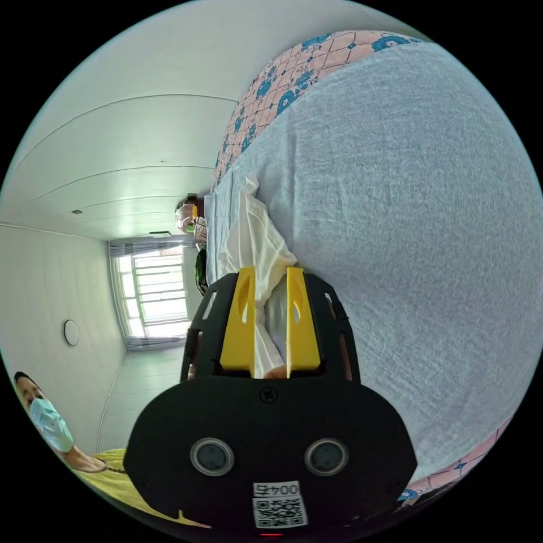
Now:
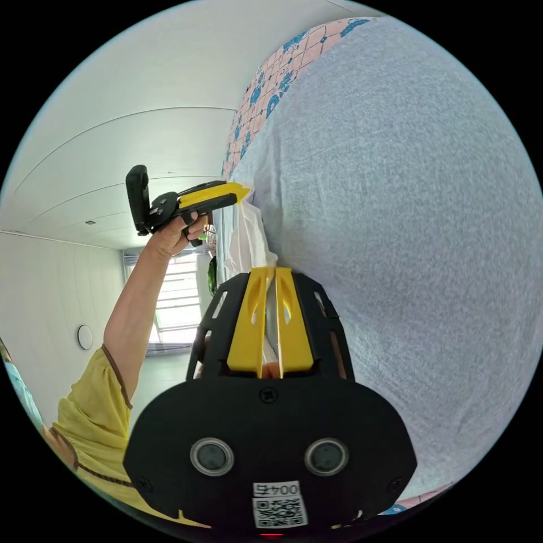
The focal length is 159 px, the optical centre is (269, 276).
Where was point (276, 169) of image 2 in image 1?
[290, 167]
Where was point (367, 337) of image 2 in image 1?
[383, 331]
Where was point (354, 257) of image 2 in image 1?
[374, 260]
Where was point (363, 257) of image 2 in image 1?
[383, 260]
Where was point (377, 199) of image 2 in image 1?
[400, 211]
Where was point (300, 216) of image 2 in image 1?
[317, 216]
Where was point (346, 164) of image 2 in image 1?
[371, 174]
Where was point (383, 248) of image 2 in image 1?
[403, 254]
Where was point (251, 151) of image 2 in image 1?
[257, 144]
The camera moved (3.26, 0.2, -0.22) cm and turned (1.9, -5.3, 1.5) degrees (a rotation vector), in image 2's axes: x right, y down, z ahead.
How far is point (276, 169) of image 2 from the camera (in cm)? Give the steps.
Same point in image 1: (290, 167)
Lens distortion: too large to triangulate
Depth by eye ~ 19.7 cm
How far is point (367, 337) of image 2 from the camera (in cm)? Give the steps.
Same point in image 1: (383, 331)
Lens distortion: too large to triangulate
Depth by eye ~ 9.9 cm
